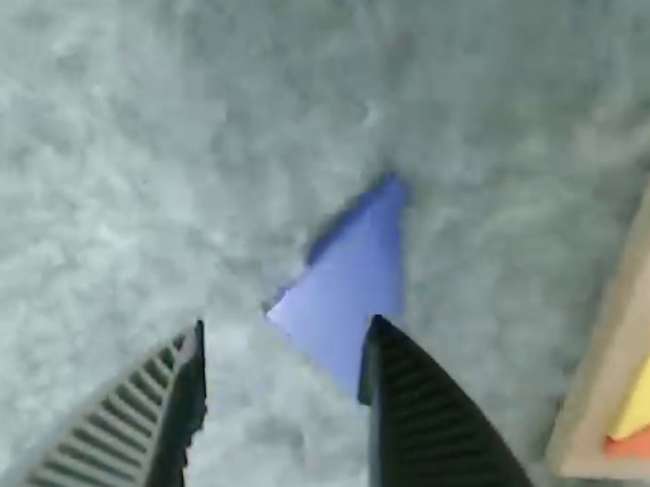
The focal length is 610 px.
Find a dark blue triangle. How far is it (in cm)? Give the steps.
Location: (349, 278)
Edge pixels: (314, 242), (401, 306)
Size in the image = √((401 - 314)² + (306 - 242)²) = 108 px
Physical size ≈ 2.7 cm
Depth = focal length × physical size / size in the image = 610 × 2.7 / 108 = 15.2 cm
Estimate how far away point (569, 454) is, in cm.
16.6
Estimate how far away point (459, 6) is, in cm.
12.0
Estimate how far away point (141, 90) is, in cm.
12.5
